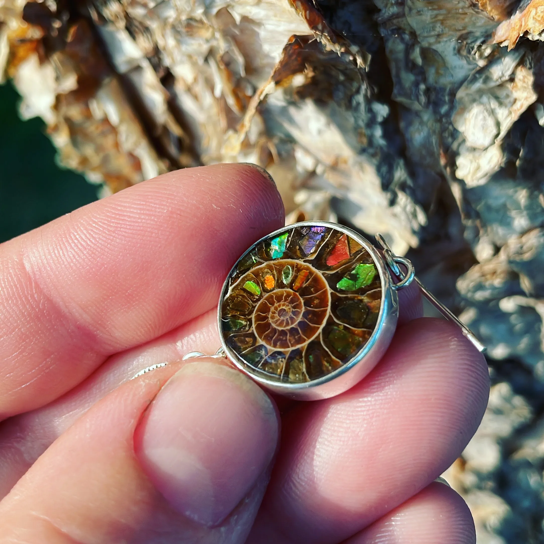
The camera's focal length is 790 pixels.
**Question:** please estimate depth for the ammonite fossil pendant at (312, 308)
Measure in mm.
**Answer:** Estimated at 78mm.

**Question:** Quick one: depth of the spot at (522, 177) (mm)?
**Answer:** Close to 88mm.

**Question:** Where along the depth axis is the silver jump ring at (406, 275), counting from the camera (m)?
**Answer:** The silver jump ring at (406, 275) sits about 0.082m away.

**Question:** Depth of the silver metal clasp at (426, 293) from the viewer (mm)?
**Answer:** It's 86mm away.

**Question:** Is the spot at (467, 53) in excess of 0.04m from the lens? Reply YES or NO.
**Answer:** YES

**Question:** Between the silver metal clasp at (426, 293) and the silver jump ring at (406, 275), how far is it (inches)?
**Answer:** Best guess: 0.2in.

